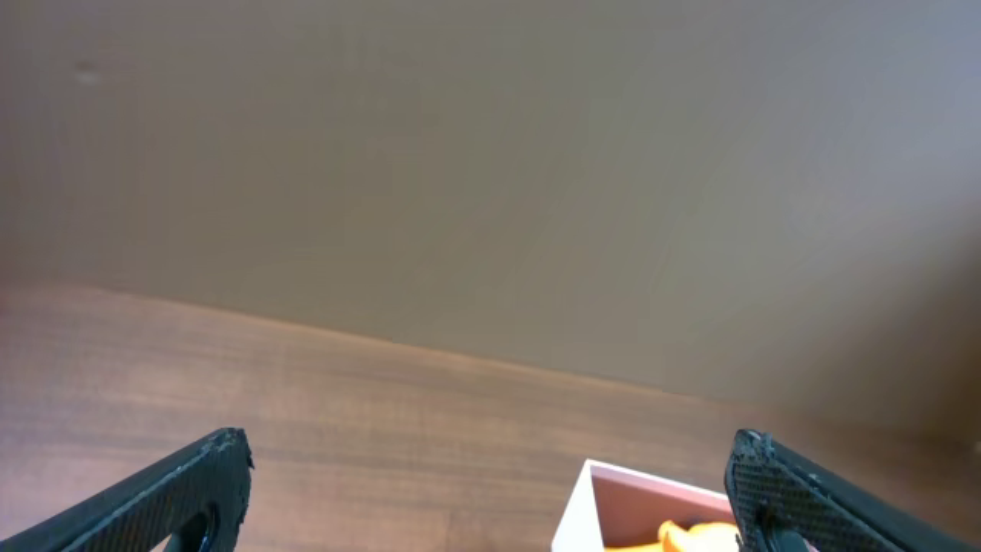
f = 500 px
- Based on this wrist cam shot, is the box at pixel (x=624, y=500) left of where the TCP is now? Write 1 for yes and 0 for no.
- 0
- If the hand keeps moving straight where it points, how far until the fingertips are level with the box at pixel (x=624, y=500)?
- 20.4 cm
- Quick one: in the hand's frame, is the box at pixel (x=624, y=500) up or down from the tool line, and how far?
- 25.9 cm down
